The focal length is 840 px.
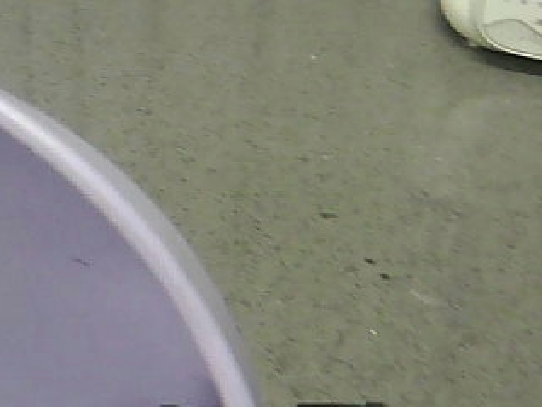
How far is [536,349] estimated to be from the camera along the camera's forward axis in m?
0.526

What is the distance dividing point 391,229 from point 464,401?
15.4 centimetres

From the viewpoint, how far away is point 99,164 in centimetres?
10.5

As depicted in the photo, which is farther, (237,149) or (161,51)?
(161,51)

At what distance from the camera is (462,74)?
0.789m

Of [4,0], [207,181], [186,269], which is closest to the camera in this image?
[186,269]

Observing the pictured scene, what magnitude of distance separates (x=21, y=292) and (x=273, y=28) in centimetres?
70.4

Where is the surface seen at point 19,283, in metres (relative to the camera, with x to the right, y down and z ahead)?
(-0.046, 0.015, 0.154)

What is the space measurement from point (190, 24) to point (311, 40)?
118 mm

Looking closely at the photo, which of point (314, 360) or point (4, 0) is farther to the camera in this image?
point (4, 0)

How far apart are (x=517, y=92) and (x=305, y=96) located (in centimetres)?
19.5

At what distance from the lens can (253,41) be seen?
0.807 m

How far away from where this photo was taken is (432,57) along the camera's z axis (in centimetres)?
81.0

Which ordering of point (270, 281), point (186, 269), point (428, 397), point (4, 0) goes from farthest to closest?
point (4, 0)
point (270, 281)
point (428, 397)
point (186, 269)

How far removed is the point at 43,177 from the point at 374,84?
0.648 meters

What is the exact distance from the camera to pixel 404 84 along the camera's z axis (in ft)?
2.517

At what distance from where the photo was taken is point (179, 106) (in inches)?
27.87

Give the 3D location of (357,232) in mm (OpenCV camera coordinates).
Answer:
(61, 21, 599)

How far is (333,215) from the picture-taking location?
61.1cm

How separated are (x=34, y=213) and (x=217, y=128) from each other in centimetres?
54.5

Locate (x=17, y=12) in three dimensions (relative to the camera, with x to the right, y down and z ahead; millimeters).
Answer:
(-240, -181, 815)

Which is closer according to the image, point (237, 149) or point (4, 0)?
point (237, 149)

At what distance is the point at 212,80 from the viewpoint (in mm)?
745
